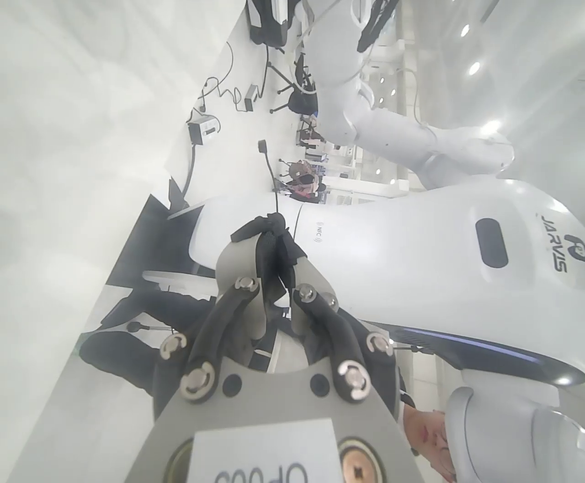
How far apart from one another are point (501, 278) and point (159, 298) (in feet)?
3.40

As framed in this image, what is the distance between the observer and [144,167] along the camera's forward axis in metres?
0.28

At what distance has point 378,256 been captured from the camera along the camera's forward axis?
1.026ft

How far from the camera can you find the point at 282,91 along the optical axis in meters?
3.15

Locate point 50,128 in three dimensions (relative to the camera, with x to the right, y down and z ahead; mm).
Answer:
(-205, -99, 181)

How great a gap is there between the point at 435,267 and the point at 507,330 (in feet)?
0.32

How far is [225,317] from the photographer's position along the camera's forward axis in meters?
0.08

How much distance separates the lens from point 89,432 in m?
1.09

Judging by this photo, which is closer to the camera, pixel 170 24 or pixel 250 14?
pixel 170 24

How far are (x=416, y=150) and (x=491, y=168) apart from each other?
0.12 metres

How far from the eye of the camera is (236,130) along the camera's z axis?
2.12 metres

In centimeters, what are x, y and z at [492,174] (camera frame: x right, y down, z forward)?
(38.0, -11.8, 36.6)

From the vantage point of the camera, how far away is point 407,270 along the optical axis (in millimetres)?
295

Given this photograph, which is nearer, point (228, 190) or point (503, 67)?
point (228, 190)

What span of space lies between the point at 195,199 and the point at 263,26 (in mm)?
1813

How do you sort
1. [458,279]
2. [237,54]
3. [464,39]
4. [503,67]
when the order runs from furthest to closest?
[464,39]
[503,67]
[237,54]
[458,279]

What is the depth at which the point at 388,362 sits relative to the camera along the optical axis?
6.7 centimetres

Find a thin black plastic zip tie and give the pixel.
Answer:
(262, 146)
